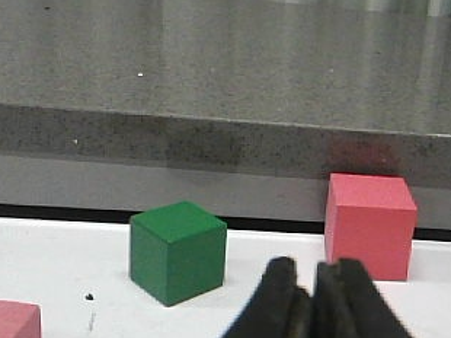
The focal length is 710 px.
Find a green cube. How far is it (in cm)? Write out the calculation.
Pixel: (178, 239)
Endpoints: (178, 203), (178, 302)
Size in pixels = 302 − 203 = 99 px
True size ≈ 6.9 cm
Depth = focal length × true size / size in pixels = 710 × 6.9 / 99 = 49.5 cm
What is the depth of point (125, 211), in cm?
59.1
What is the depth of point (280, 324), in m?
0.097
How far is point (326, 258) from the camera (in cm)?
54.9
